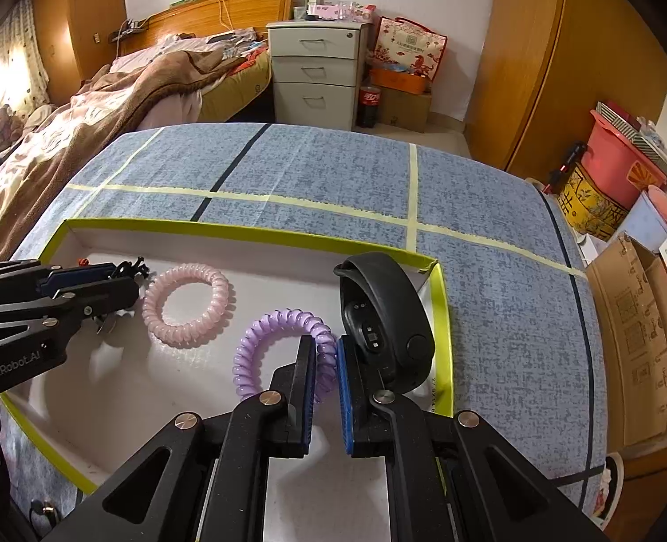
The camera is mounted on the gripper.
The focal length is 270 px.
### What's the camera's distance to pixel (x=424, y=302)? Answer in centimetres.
13.6 cm

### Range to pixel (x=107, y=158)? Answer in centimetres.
24.2 cm

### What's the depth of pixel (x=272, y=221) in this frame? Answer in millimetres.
180 mm

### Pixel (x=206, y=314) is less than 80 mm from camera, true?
no

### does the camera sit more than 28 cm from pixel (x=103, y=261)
no

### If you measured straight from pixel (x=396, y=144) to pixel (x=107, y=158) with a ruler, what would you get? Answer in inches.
14.0 in

